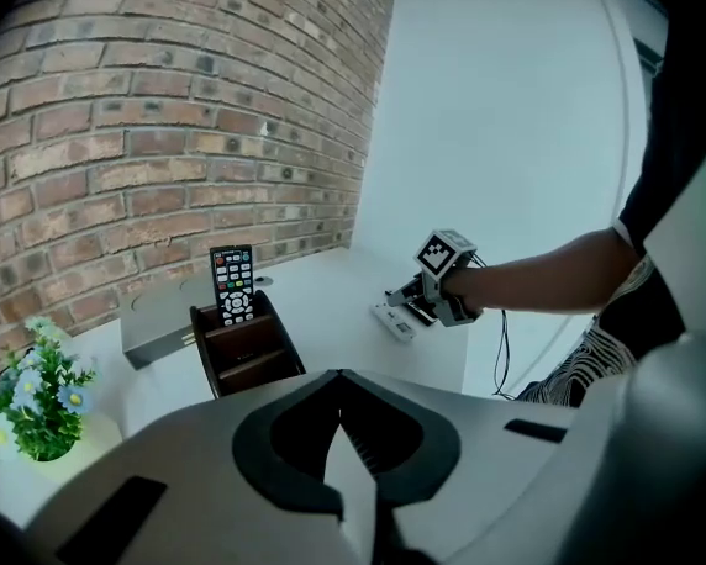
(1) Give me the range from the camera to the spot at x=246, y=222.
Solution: approximately 441 mm
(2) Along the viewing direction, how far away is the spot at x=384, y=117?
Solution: approximately 667 mm
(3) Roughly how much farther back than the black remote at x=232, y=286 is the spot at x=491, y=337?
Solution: approximately 497 mm
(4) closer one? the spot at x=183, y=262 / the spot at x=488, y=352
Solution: the spot at x=183, y=262
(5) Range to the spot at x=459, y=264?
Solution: approximately 309 mm
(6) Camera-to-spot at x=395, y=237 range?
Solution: approximately 838 mm
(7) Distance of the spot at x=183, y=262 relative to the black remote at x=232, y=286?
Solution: approximately 285 mm
